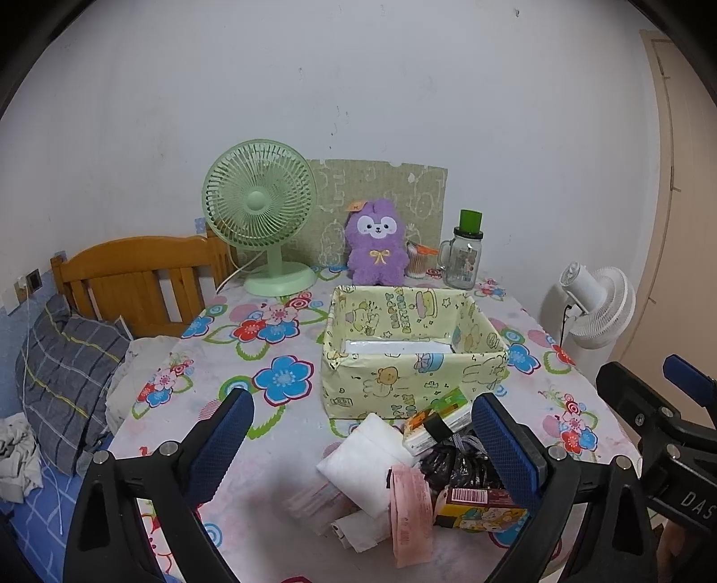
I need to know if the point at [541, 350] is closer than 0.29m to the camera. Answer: No
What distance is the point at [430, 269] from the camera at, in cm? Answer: Maybe 73.2cm.
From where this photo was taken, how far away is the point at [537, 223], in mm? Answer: 694mm or so.
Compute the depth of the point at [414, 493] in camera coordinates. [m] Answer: Approximately 0.194m.
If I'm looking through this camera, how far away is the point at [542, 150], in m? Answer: About 0.580m from the camera.
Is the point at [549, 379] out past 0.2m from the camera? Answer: Yes
